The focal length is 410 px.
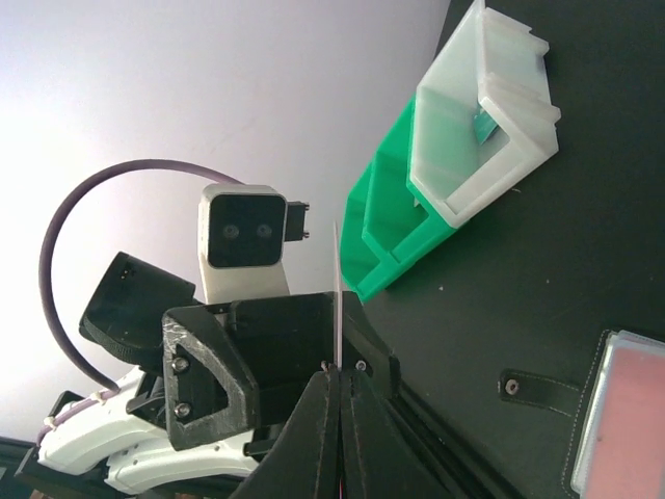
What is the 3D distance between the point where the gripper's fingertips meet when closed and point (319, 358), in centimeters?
11.8

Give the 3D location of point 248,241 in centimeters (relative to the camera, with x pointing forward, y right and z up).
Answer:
(21.8, -4.2, 0.5)

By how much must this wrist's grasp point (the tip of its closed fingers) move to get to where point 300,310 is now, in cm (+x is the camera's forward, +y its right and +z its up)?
(12.0, -1.7, 0.2)

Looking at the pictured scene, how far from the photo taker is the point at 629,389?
212 millimetres

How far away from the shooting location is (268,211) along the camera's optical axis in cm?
21.7

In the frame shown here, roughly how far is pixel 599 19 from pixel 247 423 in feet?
1.296

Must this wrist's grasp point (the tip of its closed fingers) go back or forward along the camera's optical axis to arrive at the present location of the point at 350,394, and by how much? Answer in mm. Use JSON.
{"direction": "back", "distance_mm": 17}

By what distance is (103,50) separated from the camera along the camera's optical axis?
0.648 meters

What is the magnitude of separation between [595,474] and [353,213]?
48.5 centimetres

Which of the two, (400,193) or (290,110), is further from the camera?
(290,110)

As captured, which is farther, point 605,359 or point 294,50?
point 294,50

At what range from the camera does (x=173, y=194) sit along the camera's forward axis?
2.233 feet

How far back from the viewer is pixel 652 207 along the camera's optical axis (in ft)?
0.780

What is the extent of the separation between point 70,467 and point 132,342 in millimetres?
265

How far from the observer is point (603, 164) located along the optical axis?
11.07 inches

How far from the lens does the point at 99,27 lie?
64.6 cm

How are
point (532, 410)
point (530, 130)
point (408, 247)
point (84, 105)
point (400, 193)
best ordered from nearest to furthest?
point (532, 410), point (530, 130), point (408, 247), point (400, 193), point (84, 105)

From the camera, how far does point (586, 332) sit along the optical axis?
0.845 ft

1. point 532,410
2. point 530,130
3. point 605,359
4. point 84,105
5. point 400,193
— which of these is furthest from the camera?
point 84,105

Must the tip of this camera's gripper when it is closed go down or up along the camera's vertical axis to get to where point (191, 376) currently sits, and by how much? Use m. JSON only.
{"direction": "down", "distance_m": 0.021}

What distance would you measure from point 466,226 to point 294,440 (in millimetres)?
412

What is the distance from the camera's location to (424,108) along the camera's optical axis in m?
0.451

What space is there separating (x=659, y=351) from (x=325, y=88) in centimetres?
64.6

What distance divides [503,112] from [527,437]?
9.30 inches

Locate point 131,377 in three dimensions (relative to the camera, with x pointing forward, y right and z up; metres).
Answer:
(0.381, -0.186, -0.120)

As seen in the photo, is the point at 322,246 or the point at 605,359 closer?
the point at 605,359

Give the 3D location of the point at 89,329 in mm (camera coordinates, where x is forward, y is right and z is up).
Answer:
(255, -151, -49)
